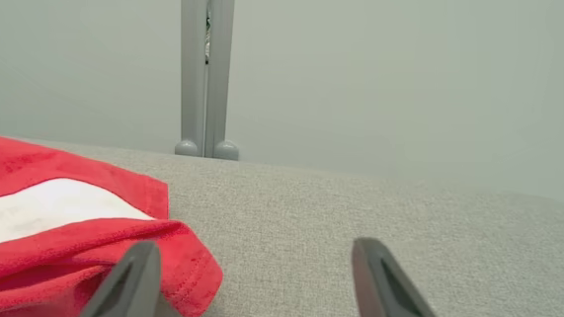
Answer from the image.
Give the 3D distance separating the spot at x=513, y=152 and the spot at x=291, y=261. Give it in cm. Approximately 65.4 centimetres.
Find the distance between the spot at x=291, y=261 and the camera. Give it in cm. Approximately 31.0 centimetres.
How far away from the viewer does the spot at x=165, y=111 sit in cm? Approximately 76.1 centimetres.
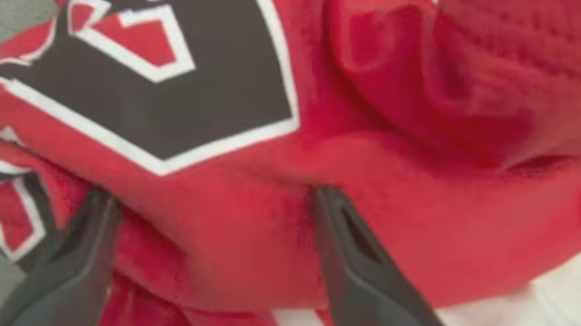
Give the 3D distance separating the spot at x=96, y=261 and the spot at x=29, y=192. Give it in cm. Approximately 2.6 centimetres.
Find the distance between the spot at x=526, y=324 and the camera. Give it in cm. Approximately 13.2 centimetres.
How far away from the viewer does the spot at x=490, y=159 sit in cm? Approximately 9.9 centimetres.
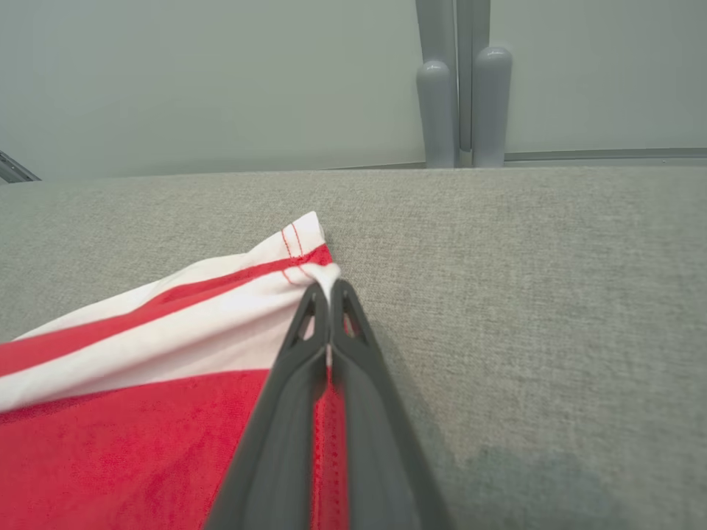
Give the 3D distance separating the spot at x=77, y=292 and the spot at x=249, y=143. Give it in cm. Approximately 42.1 centimetres.
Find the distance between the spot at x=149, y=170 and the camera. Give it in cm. Approximately 64.7 centimetres.
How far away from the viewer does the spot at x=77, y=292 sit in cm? Approximately 19.1 centimetres.
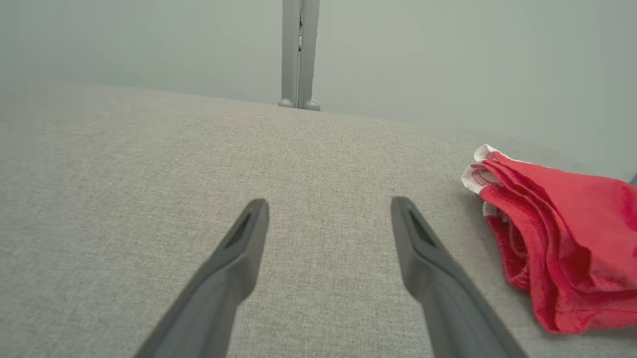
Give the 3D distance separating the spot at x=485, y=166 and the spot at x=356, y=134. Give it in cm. Approximately 15.1 centimetres.
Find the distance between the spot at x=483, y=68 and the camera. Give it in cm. Approximately 69.7 centimetres.
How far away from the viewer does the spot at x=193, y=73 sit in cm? Approximately 70.5 centimetres.
